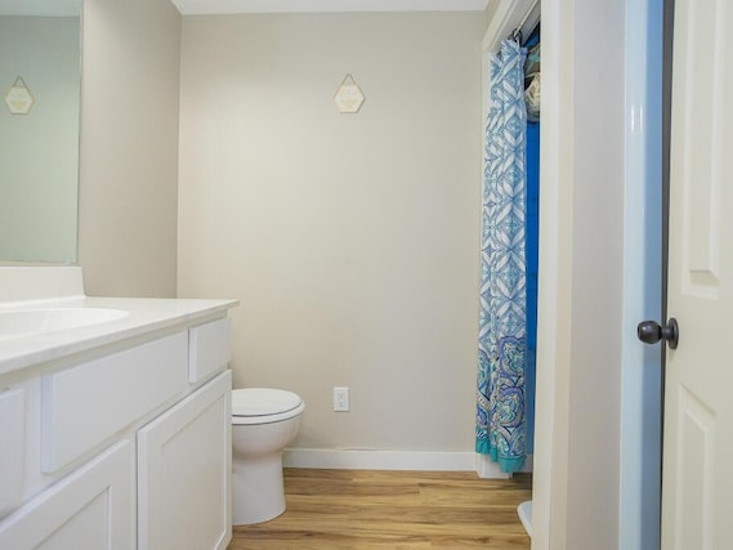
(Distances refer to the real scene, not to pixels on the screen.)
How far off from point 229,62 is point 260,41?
19 cm

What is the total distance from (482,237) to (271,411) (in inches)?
49.1

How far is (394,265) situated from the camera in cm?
214

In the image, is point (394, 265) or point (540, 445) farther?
point (394, 265)

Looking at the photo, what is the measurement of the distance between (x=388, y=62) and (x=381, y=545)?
2.17m

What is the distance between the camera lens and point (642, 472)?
1.01 m

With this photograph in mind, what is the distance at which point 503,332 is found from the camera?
186 cm

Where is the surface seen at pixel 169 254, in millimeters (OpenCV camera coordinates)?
(-992, -104, 2072)

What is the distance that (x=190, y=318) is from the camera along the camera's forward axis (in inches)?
42.0

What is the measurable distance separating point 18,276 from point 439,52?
2019mm

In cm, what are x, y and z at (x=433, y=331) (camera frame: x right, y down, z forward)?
(34, 29, 214)

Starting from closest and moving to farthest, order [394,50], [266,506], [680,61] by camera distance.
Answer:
[680,61]
[266,506]
[394,50]

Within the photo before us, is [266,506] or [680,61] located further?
[266,506]

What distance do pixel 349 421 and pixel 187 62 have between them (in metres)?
2.05

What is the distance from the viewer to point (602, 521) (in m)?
1.04

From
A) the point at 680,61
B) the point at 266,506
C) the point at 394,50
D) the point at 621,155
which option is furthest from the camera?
the point at 394,50

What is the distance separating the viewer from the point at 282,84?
83.6 inches

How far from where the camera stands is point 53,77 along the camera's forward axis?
133 cm

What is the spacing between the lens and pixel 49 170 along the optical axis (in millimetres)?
1340

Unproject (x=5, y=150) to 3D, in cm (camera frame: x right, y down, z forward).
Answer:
(-105, -36, 119)

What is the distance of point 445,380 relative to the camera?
214 centimetres

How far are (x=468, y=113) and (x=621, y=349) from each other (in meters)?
1.49

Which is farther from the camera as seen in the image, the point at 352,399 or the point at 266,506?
the point at 352,399
